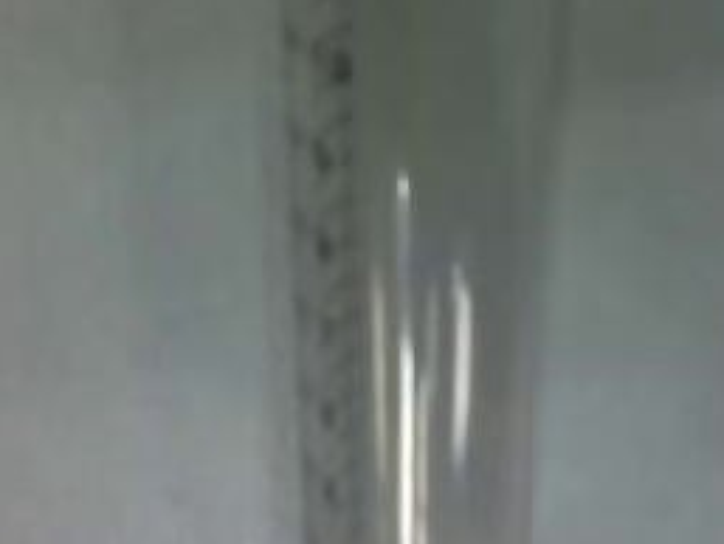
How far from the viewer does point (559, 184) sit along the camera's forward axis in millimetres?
119

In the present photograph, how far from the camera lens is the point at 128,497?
13.3 centimetres

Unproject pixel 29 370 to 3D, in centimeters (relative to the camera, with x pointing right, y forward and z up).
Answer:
(-2.5, 12.8, -0.7)

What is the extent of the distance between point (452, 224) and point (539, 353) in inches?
0.49

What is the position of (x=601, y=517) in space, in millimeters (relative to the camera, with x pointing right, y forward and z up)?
(18, 134, -19)

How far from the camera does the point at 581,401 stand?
5.05 inches

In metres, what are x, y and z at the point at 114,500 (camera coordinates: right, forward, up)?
(-0.019, 0.134, -0.017)

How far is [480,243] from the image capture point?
122mm

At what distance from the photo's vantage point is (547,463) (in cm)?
13.1

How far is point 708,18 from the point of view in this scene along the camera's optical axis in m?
0.11

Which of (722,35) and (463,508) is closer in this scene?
(722,35)

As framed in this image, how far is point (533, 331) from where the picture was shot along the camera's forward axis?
0.12 meters

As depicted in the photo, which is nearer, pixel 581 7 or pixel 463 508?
pixel 581 7

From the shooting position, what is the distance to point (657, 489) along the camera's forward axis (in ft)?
0.43

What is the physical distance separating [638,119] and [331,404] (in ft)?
0.10

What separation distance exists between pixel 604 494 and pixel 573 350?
0.52 inches

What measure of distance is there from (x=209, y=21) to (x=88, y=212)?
17mm

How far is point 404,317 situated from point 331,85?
0.062 ft

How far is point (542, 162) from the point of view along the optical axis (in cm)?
11.8
